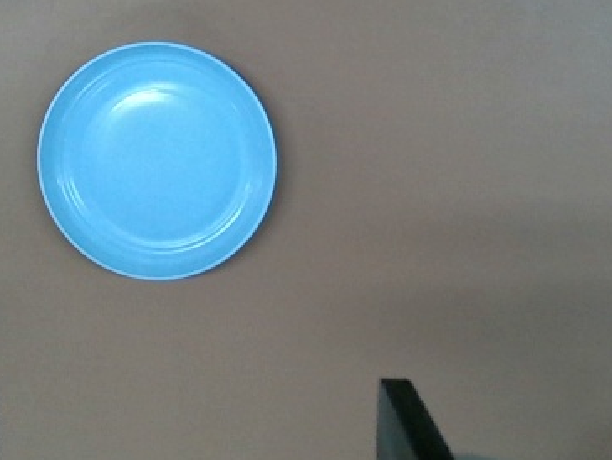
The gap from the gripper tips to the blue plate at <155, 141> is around 15.8 in.
